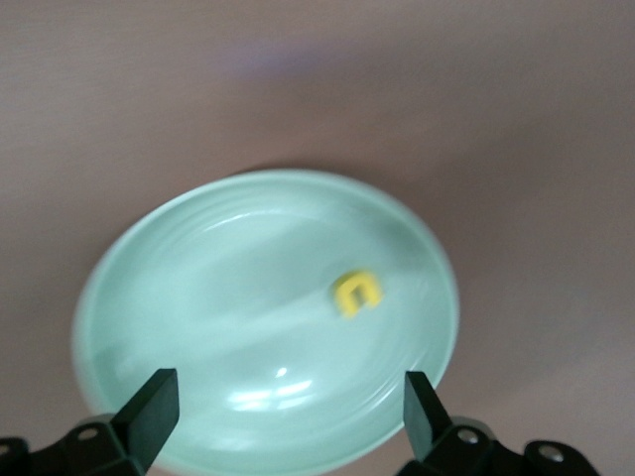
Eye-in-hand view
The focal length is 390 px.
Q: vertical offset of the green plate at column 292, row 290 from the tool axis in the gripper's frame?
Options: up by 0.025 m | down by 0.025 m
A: up by 0.025 m
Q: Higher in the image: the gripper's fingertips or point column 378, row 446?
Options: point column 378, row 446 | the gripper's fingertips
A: the gripper's fingertips
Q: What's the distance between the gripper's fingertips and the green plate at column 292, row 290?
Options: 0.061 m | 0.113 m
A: 0.061 m
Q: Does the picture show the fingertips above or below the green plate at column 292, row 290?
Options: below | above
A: below
